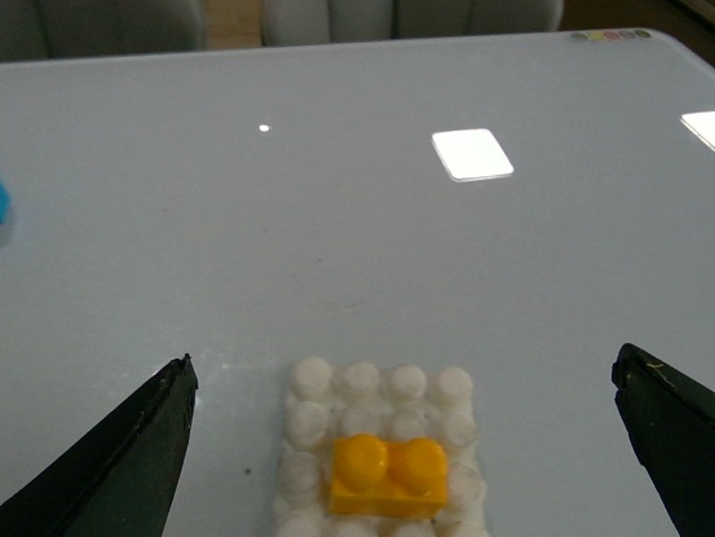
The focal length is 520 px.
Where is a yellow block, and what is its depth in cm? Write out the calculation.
Position in the image: (385, 479)
Edge pixels: (333, 473), (445, 479)
Apparent size = √((445 − 333)² + (479 − 473)²) = 112 px
True size ≈ 6.0 cm
Distance from the camera = focal length × true size / apparent size = 520 × 6.0 / 112 = 27.9 cm
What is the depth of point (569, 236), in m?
0.486
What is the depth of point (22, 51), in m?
0.763
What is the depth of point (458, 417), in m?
0.323
